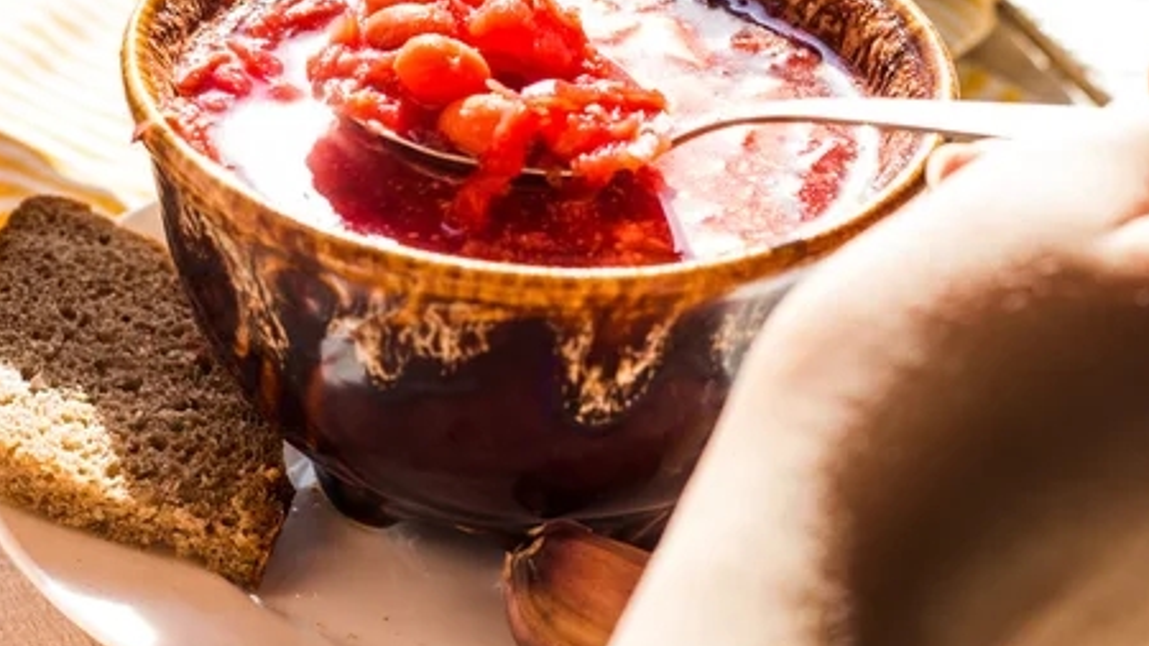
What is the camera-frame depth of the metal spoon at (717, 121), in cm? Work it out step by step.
Opposite edges: (398, 149), (1092, 112)
Real size parallel to the image plane ≈ 12.5 cm
Apparent size = sqrt((1092 - 398)^2 + (149 - 112)^2) = 695 px
Focal length ≈ 3280 px
Depth = focal length * real size / apparent size = 3280 * 12.5 / 695 = 59.0 cm
